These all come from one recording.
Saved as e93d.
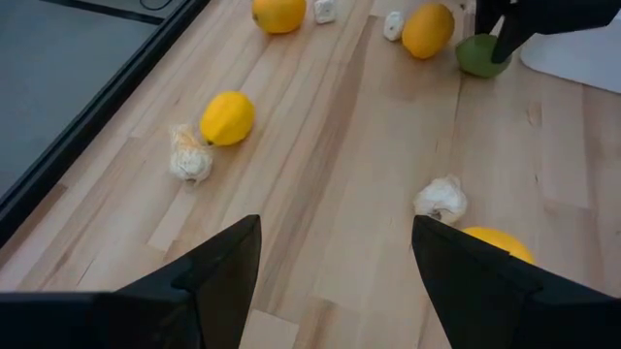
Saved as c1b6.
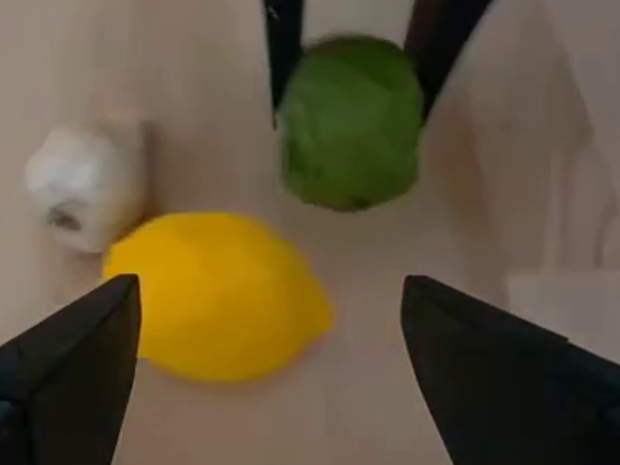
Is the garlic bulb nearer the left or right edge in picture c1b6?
left
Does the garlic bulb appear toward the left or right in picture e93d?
right
